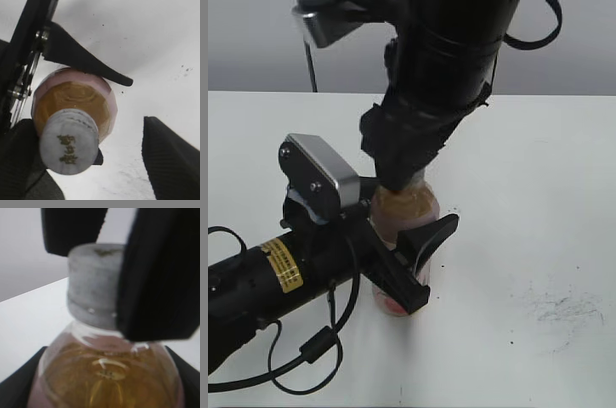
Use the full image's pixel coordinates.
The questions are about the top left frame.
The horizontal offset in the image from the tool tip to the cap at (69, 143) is 0.009m left.
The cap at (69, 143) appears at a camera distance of 0.094m.
